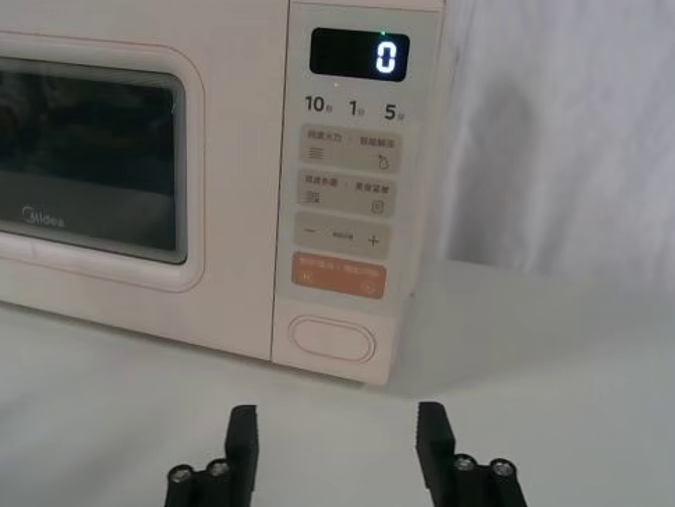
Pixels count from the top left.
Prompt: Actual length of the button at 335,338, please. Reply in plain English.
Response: Roughly 5.9 centimeters.

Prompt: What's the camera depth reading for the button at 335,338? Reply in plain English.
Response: 35.9 centimeters, roughly.

